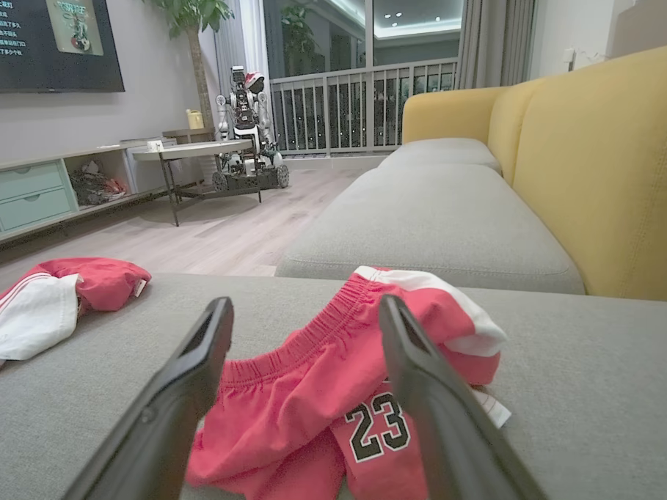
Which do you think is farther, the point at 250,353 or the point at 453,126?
the point at 453,126

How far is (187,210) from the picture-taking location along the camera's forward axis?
8.917ft

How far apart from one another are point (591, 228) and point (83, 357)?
805 mm

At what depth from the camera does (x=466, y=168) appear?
1.463 m

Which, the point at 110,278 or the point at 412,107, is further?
the point at 412,107

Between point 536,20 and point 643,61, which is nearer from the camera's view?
point 643,61

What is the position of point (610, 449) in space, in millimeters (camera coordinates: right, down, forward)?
(184, 133, 241)

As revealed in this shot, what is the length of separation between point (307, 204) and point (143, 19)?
86.60 inches

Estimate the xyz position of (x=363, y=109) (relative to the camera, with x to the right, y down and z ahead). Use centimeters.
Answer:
(31.9, -153.3, 411.8)

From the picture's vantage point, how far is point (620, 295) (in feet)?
1.960

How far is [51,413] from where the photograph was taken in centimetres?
29.0

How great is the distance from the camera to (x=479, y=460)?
0.060 meters

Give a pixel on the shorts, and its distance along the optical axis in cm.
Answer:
(335, 394), 20.8 cm

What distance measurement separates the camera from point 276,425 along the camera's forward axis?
0.680 feet

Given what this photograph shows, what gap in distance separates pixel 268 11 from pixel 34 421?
476.4 centimetres

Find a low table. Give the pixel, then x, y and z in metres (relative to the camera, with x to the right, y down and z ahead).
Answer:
[190,154], at (-0.897, -0.600, 2.236)

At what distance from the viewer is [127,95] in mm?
2869

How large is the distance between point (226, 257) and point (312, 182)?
1981mm

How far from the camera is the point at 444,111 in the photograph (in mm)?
2815
